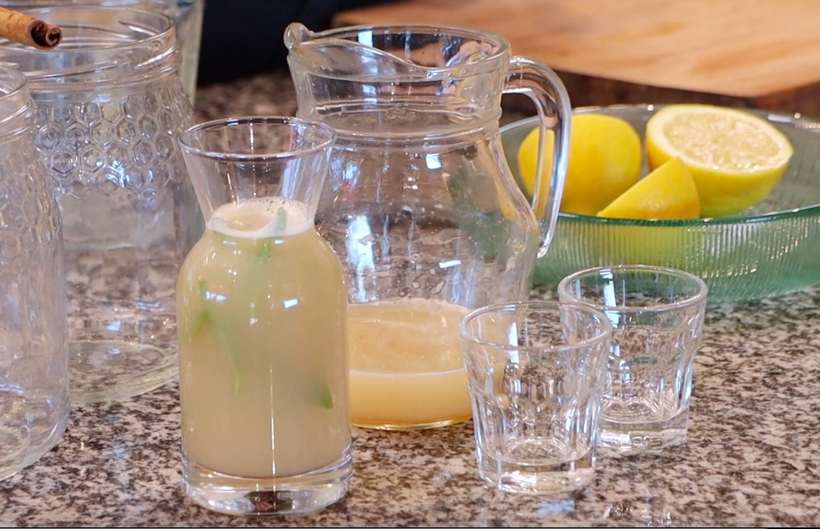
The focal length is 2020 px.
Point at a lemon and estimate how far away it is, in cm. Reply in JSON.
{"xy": [720, 154], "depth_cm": 95.7}
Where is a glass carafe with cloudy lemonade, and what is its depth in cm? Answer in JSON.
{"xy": [263, 322], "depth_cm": 67.8}
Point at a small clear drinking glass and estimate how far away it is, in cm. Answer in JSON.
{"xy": [535, 393], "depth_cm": 71.1}
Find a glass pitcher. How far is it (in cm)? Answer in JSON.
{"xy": [424, 199], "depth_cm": 76.1}
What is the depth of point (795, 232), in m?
0.860
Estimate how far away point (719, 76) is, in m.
1.174
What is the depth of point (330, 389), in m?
0.699
